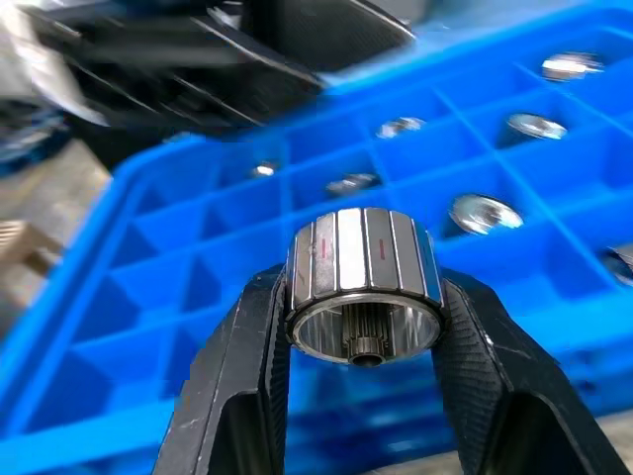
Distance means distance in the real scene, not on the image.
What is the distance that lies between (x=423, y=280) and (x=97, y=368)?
157 mm

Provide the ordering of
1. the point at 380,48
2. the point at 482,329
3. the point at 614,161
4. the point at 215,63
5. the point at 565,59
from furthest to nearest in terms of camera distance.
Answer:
the point at 565,59
the point at 614,161
the point at 380,48
the point at 215,63
the point at 482,329

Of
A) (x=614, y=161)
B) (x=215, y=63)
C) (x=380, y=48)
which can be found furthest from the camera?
(x=614, y=161)

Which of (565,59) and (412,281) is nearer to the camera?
(412,281)

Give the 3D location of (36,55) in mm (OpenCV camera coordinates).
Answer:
(-85, -57, 117)

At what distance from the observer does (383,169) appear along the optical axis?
20.1 centimetres

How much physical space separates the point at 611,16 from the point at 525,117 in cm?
8.6

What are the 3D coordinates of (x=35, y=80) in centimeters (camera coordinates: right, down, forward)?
(-9.3, -5.4, 12.8)

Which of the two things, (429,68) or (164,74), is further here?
(429,68)

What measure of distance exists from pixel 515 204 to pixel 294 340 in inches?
5.26

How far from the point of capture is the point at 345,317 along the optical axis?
94mm

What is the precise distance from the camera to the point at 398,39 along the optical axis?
0.12 meters

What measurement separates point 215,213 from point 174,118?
0.416ft

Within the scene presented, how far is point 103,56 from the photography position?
0.10 meters

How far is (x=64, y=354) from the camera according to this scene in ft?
0.53

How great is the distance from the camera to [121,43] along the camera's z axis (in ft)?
0.34

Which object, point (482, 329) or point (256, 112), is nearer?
point (482, 329)

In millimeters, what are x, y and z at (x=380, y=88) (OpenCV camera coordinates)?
(40, -96, 242)

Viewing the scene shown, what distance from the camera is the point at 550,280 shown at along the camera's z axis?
15.7 cm

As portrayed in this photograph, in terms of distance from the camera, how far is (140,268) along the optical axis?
200 millimetres

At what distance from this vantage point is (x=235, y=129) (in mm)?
103

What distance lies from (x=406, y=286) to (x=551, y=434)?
31 millimetres
